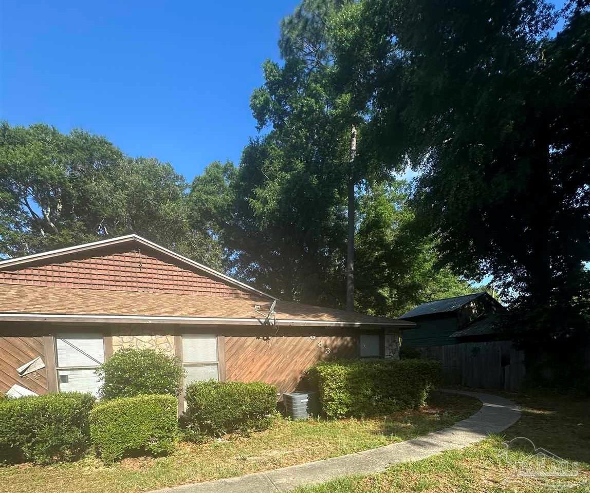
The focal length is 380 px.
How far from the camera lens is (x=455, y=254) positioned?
14.7 metres

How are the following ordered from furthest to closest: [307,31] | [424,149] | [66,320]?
[307,31] → [424,149] → [66,320]

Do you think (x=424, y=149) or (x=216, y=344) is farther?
(x=424, y=149)

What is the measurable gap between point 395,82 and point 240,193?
1287 cm

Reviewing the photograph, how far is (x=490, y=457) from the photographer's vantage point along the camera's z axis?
566 cm

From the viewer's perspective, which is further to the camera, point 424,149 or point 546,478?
point 424,149

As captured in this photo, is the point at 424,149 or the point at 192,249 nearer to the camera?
the point at 424,149

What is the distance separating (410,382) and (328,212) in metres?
13.1

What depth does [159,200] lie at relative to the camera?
2514 centimetres

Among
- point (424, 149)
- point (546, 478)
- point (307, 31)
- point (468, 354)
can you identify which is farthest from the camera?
point (307, 31)

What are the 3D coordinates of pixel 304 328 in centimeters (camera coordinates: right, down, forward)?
(26, 227, 1046)

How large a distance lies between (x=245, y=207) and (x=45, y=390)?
17.5 m

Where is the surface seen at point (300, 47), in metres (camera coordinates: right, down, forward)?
(0.34, -11.41, 21.78)

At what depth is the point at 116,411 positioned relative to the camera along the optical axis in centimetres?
627

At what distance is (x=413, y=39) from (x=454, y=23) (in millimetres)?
1174

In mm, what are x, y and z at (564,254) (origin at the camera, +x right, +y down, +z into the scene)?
(8898, 280, 12578)

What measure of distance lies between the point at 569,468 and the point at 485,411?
445 cm

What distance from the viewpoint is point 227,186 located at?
27250mm

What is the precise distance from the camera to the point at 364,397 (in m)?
9.00

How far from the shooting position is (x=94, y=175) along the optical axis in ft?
81.8

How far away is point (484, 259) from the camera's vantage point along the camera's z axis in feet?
48.5

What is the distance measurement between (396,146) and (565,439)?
10041 mm

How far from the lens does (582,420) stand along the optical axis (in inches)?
330
